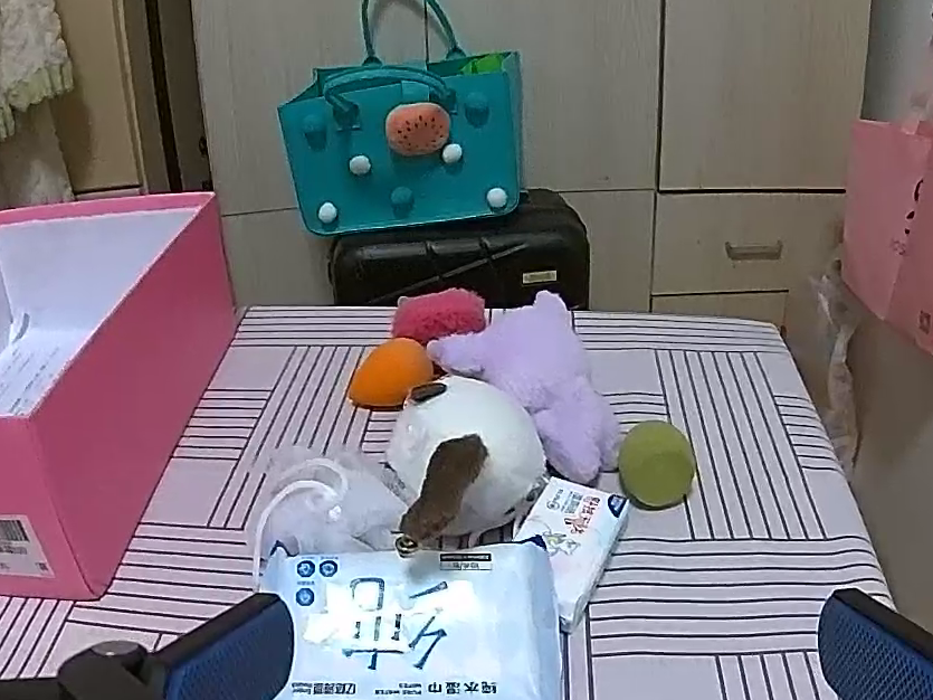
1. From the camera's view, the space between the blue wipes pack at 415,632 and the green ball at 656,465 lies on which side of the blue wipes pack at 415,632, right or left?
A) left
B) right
B) right
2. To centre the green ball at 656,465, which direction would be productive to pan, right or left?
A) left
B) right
B) right
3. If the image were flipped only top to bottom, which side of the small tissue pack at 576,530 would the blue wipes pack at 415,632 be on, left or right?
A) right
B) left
B) left
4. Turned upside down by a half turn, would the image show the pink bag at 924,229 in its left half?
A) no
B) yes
B) yes
